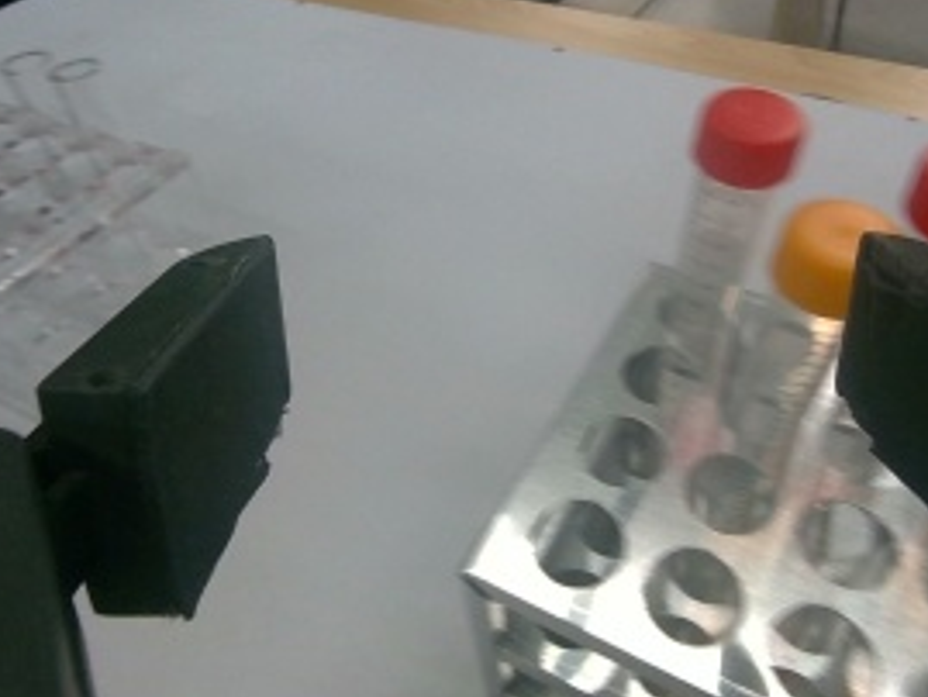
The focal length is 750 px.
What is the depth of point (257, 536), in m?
0.230
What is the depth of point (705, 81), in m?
0.426
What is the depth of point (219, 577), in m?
0.221
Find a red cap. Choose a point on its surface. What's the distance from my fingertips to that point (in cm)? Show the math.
Where the fingertips would meet: at (569, 329), depth ~ 11.2 cm
Red cap: at (750, 129), depth ~ 14.5 cm
Forward = object depth - fingertip depth = 14.5 - 11.2 = 3.3 cm
Right of the fingertips ~ 3.8 cm
Down from the fingertips ~ -3.7 cm
Total distance = sqrt(forward**2 + right**2 + down**2) = sqrt(3.3**2 + 3.8**2 + (-3.7)**2) = 6.2 cm
